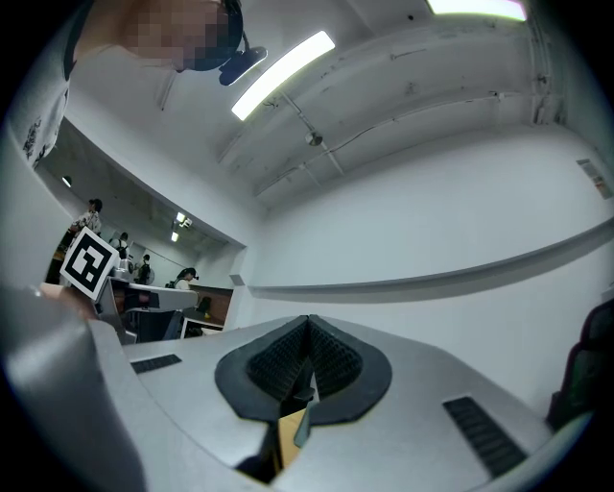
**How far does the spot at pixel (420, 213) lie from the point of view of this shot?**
about 1090 millimeters

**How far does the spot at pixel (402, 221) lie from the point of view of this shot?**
about 1180 millimeters

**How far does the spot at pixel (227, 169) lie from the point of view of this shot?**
about 2399 millimeters

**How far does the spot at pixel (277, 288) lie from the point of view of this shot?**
about 1989 millimeters

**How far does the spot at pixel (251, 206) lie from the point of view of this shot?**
about 2735 millimeters

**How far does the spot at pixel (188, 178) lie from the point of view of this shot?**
about 1785 millimeters

